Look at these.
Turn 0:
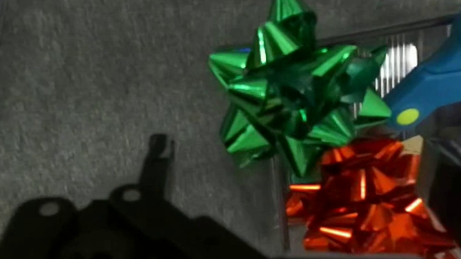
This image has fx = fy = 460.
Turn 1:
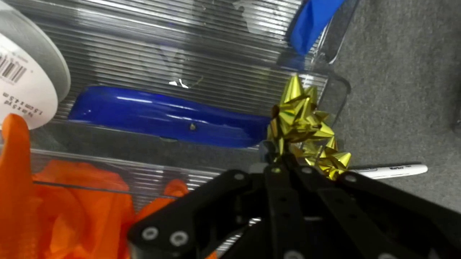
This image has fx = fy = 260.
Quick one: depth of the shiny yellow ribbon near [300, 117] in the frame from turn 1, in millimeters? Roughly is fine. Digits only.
145

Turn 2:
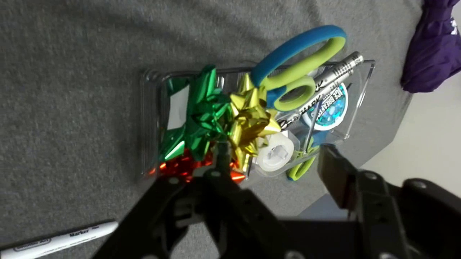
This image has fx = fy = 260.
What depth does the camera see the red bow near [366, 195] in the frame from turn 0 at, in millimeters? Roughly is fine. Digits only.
191

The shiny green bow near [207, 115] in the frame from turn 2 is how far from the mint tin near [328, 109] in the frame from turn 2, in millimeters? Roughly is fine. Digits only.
255

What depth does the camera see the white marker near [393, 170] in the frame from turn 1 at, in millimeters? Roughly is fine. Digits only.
277

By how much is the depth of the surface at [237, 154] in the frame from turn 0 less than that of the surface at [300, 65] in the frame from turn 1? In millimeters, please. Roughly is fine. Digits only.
42

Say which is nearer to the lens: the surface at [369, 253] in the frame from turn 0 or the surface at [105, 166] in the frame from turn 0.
surface at [369, 253] in the frame from turn 0

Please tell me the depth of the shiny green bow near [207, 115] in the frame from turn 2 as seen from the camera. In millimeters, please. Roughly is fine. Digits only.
165

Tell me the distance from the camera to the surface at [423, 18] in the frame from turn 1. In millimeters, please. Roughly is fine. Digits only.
209

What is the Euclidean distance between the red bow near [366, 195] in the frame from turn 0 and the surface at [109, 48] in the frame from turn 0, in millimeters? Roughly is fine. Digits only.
131

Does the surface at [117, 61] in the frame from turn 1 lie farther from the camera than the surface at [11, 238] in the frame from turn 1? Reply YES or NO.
YES.

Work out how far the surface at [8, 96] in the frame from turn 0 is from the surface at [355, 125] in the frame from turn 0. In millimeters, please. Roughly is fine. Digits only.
154

